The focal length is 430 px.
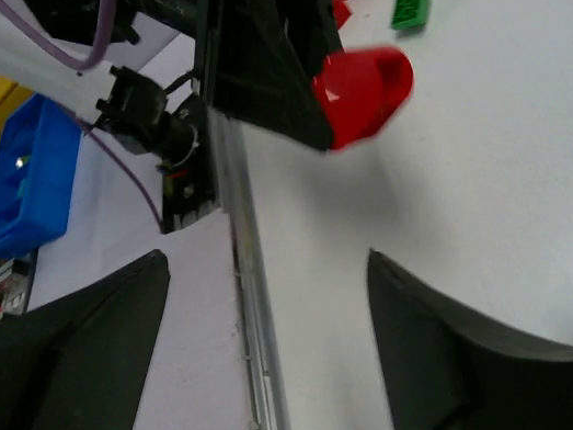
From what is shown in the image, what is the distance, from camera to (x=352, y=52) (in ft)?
0.76

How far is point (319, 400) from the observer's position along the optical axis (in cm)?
37.1

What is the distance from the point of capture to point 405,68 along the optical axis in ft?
0.77

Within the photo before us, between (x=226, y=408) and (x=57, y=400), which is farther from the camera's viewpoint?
(x=226, y=408)

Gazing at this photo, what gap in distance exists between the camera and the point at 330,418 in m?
0.36

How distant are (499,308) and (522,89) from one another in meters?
0.19

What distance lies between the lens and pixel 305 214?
45.9 cm

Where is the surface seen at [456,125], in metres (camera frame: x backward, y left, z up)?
(-0.386, -0.154, 0.081)

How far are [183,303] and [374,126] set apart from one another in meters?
0.36

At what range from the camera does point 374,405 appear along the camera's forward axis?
0.34 metres

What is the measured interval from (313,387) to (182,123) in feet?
1.26

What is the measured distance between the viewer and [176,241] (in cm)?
57.3

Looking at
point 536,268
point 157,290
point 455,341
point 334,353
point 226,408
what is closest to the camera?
point 455,341

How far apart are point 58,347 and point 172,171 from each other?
0.56 meters

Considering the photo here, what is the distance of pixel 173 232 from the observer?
1.916 feet

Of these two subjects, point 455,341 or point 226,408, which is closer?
point 455,341

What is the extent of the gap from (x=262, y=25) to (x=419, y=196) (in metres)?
0.22

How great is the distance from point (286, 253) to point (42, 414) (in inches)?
15.11

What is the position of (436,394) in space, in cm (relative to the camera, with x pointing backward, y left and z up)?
(-8.5, -3.0, -3.5)

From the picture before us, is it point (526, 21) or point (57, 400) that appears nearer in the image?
point (57, 400)

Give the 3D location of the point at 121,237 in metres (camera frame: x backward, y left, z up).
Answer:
(-0.666, 0.257, -0.035)

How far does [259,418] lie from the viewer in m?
0.40

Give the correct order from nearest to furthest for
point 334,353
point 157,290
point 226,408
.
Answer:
point 157,290, point 334,353, point 226,408
